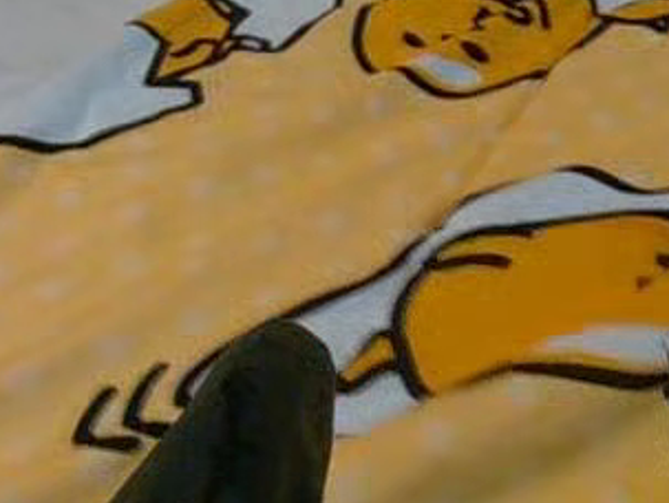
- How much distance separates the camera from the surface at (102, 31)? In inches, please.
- About 21.1 in.
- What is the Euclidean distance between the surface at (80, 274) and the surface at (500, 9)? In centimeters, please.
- Roughly 27.3 cm in a straight line.
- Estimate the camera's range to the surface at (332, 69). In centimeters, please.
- That's 45.2 cm.
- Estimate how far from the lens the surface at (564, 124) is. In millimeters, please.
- About 398 mm from the camera.
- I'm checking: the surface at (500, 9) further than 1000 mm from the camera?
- no
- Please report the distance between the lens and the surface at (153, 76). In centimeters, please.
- 45.3 cm or so.
